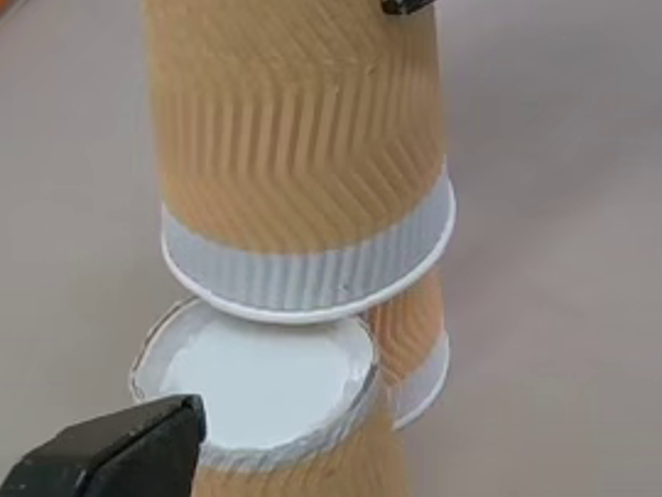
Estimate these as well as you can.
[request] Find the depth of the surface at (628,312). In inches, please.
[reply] approx. 12.5 in
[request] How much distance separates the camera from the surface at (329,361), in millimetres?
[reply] approx. 204 mm
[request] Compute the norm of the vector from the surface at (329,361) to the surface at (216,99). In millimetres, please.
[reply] approx. 58 mm
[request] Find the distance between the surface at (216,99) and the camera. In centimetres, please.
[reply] approx. 18.7 cm
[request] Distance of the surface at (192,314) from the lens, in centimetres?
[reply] approx. 21.6 cm
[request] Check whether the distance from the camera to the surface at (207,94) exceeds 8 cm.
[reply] yes
